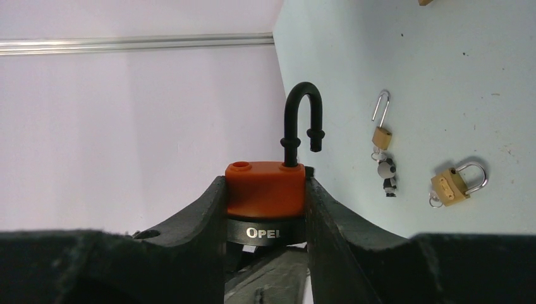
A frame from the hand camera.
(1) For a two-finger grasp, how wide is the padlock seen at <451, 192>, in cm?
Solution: 4
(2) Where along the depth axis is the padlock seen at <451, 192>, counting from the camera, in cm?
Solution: 30
